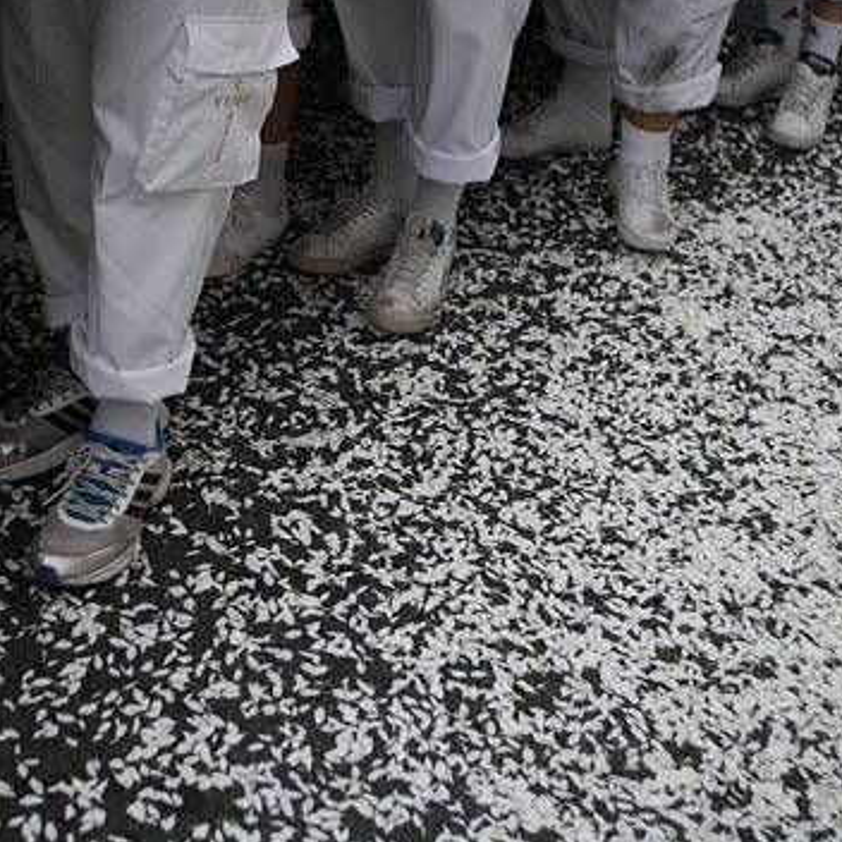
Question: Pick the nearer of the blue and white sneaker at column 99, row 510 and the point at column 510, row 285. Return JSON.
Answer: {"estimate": "blue and white sneaker at column 99, row 510"}

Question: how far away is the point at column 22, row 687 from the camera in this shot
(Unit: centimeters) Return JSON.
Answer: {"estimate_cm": 207}

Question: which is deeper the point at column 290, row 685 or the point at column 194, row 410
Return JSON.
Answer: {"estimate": "point at column 194, row 410"}

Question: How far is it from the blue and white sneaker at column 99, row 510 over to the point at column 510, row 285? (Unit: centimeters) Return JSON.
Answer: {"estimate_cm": 82}

